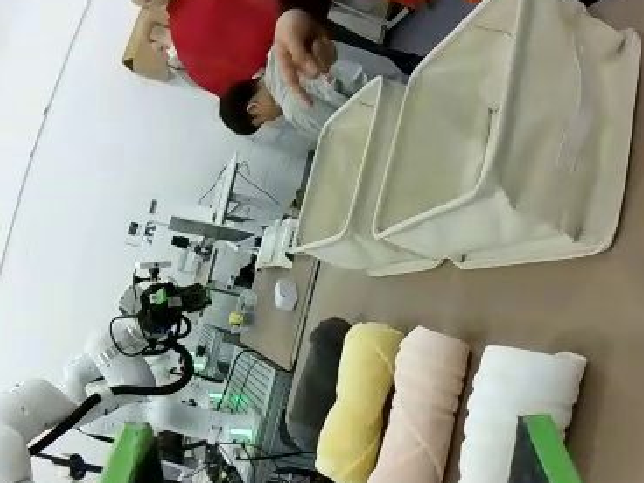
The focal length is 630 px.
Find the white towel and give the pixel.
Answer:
(504, 455)

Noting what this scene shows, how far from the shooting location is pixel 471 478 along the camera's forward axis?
0.47 m

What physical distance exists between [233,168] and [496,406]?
3.04 m

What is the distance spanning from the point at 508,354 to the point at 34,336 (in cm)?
498.4

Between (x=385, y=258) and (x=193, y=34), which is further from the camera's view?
(x=193, y=34)

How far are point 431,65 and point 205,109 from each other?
15.669 feet

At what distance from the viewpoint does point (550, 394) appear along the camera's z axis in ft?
1.52

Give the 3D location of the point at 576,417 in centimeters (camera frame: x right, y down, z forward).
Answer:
(20.6, 14.2, 47.3)

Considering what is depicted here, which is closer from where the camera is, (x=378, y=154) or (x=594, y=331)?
(x=594, y=331)

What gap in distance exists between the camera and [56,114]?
4952 millimetres

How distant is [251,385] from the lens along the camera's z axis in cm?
246.8

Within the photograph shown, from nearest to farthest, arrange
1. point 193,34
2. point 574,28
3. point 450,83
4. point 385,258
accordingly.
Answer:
point 574,28 < point 450,83 < point 385,258 < point 193,34

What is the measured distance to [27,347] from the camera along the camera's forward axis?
4730 mm

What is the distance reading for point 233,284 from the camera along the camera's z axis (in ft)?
11.32

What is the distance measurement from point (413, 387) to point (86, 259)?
4.74 meters

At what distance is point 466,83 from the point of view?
29.21 inches

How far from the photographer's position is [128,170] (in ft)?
16.69

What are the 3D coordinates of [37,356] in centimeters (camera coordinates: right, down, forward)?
(-231.1, 90.6, 475.2)
